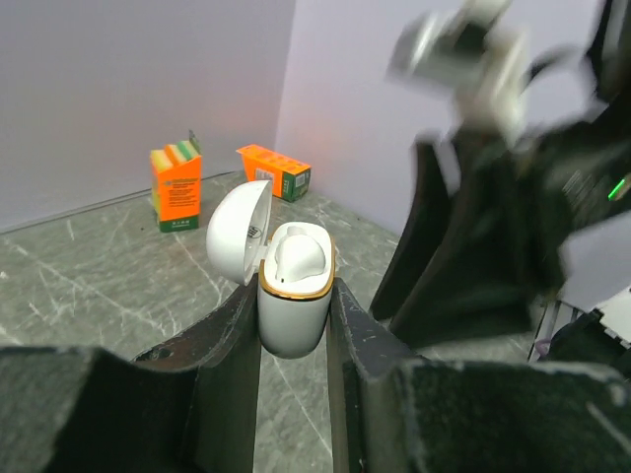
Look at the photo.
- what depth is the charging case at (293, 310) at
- around 110 millimeters
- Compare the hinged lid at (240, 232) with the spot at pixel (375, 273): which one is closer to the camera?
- the hinged lid at (240, 232)
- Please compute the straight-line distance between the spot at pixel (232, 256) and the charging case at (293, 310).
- around 23 millimeters
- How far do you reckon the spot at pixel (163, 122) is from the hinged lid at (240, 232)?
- around 732 millimeters
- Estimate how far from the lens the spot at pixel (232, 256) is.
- around 108 millimeters
